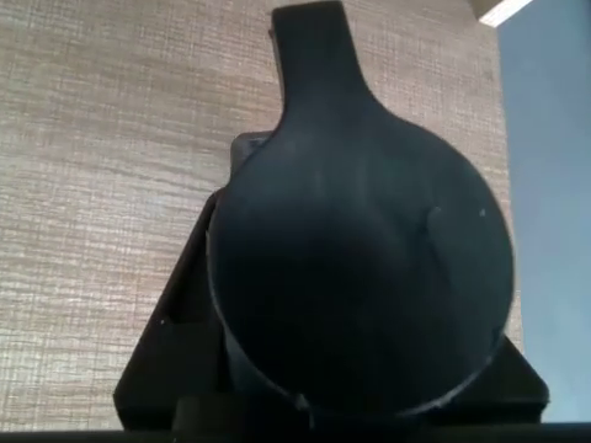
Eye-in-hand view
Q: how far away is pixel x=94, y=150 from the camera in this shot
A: 16.5 cm from the camera.
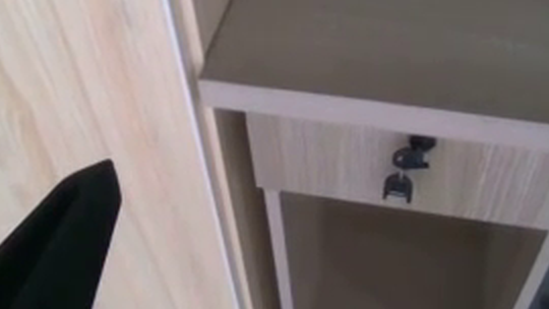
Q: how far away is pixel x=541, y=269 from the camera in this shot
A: 62.8 cm from the camera.
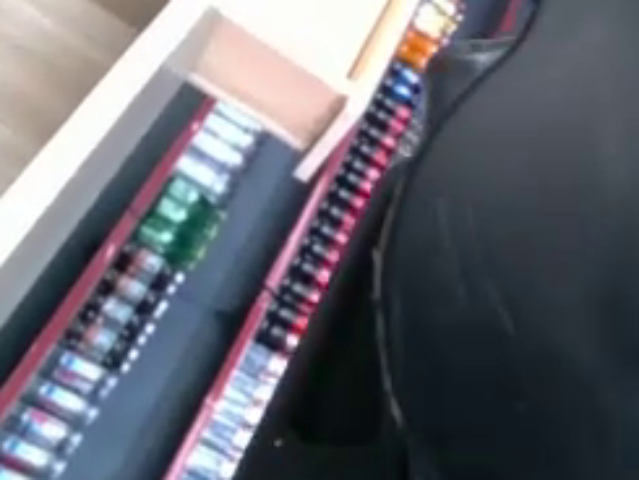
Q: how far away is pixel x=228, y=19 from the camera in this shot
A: 87.0 cm from the camera.
